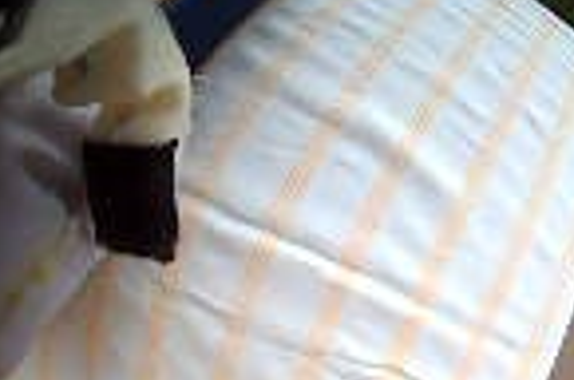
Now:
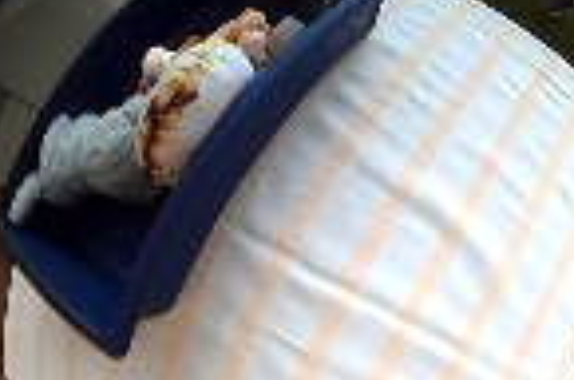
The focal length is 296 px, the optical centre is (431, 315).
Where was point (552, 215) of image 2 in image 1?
[518, 143]
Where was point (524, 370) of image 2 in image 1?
[498, 323]
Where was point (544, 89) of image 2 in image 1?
[502, 16]
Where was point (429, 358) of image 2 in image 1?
[379, 312]
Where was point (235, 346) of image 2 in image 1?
[154, 313]
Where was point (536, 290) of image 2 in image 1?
[506, 228]
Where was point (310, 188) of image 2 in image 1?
[230, 125]
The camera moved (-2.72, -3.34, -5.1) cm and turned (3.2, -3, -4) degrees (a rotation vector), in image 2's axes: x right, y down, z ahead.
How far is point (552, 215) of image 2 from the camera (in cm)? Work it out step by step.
Match in image 1: (518, 143)
Lens distortion: too large to triangulate
Depth by eye ≈ 31.0 cm
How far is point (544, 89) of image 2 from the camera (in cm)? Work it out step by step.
Match in image 1: (502, 16)
Lens distortion: too large to triangulate
Depth by eye ≈ 29.6 cm
